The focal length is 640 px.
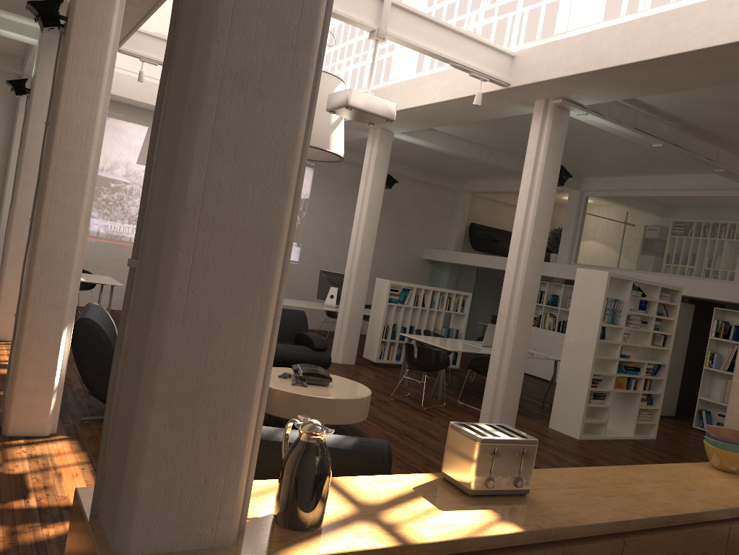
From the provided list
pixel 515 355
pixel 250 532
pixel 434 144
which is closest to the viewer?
pixel 250 532

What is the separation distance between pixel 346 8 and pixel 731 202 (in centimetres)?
1002

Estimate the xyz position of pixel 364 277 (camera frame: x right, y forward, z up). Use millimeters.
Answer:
(-99, 13562, 8)

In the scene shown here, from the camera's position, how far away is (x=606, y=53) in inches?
303

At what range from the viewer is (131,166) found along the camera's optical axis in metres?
15.7

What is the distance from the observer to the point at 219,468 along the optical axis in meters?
2.13

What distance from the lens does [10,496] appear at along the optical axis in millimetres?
4862

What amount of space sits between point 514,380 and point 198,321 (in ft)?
26.4

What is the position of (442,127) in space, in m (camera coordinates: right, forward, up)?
(1.56, 13.75, 3.22)

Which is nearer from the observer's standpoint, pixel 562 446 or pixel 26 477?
pixel 26 477

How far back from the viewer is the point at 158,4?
26.7 ft

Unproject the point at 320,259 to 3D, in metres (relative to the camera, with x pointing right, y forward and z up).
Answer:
(-1.42, 18.72, 0.54)

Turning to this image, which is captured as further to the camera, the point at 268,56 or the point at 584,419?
the point at 584,419

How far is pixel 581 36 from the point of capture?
8061 mm

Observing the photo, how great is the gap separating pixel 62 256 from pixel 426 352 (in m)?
6.01

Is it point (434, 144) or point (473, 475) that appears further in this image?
point (434, 144)

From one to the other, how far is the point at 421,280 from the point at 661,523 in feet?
57.2

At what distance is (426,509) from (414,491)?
0.20 m

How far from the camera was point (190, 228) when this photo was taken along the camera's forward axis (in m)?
2.00

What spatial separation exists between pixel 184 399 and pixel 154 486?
0.94 feet

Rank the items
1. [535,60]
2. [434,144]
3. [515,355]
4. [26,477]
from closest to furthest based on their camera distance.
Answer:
[26,477]
[535,60]
[515,355]
[434,144]

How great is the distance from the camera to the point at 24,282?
6.17 metres

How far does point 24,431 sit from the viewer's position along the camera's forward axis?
6144 millimetres
